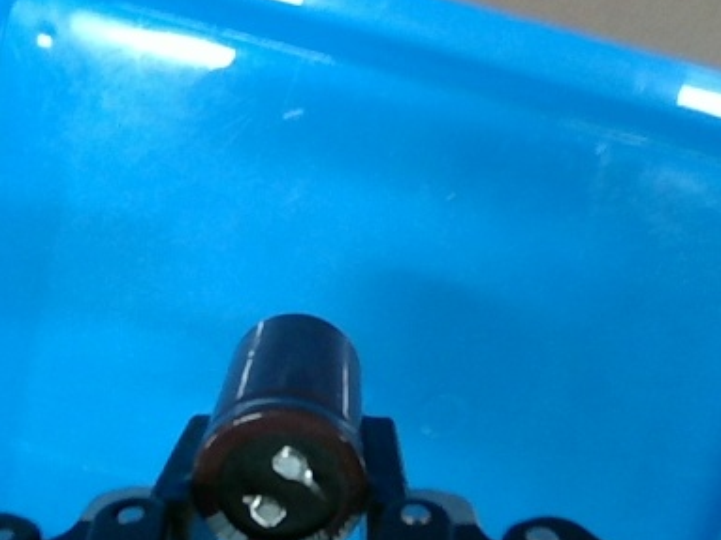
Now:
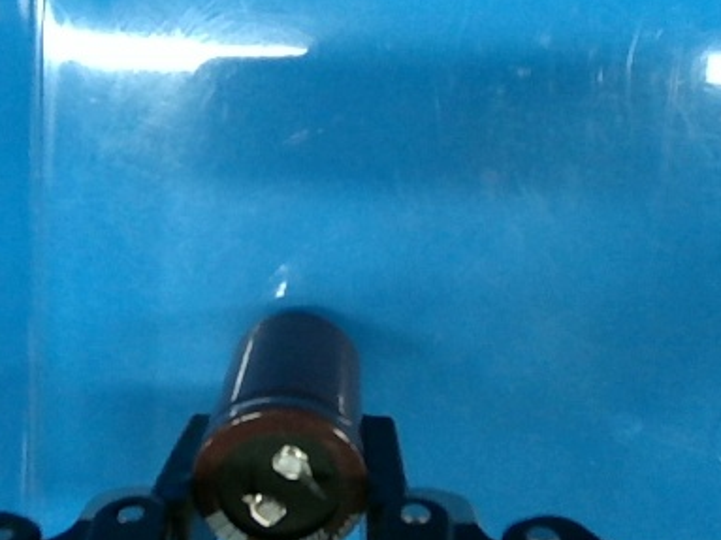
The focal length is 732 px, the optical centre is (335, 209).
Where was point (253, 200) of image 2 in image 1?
[128, 197]
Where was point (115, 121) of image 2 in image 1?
[40, 128]
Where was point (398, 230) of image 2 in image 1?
[224, 233]
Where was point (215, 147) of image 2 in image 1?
[107, 157]
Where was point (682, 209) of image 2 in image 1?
[420, 250]
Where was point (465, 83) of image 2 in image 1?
[283, 142]
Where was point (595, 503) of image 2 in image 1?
hidden
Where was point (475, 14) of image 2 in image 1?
[295, 97]
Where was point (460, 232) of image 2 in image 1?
[267, 241]
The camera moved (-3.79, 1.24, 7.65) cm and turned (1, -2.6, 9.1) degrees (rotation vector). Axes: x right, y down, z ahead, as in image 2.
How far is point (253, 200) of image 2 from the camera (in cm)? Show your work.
In image 1: (128, 197)
Lens distortion: small
With the camera's turn undone = (128, 197) rotated by (-1, 2.6, -9.1) degrees = (165, 240)
Shift in x = 165 - 253 = -88 px
Pixels from centre = 165 - 335 = -170 px
Depth = (focal length * move right - pixels from centre * move ahead) / shift = (732 * (-3.79) - (-170) * 7.65) / (-88) = (-2774.28 - (-1300.5)) / (-88) = -1473.78 / (-88) = 16.7 cm
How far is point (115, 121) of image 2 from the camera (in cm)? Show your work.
In image 1: (40, 128)
Lens distortion: small
With the camera's turn undone = (40, 128) rotated by (-1, 2.6, -9.1) degrees = (70, 186)
Shift in y = 186 - 121 = 65 px
Pixels from centre = 186 - 209 = -23 px
Depth = (focal length * move down - pixels from centre * move ahead) / shift = (732 * 1.24 - (-23) * 7.65) / 65 = (907.68 - (-175.95)) / 65 = 1083.63 / 65 = 16.7 cm
